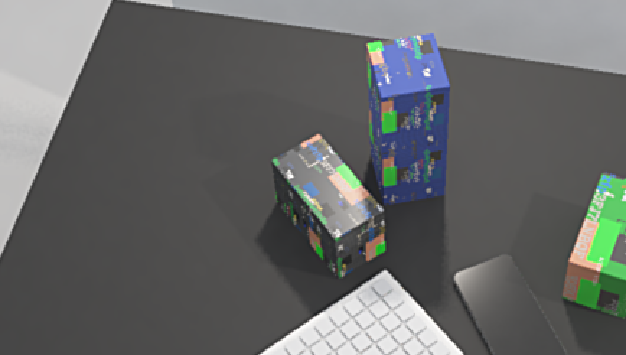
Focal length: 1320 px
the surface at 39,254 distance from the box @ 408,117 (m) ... 0.44
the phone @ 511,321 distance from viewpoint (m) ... 1.37
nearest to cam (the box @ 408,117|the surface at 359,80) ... box @ 408,117
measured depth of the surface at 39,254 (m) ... 1.47
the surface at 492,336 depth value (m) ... 1.36
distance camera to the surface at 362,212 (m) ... 1.38
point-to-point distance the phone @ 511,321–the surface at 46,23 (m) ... 1.39
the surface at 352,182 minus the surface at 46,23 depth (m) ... -1.09
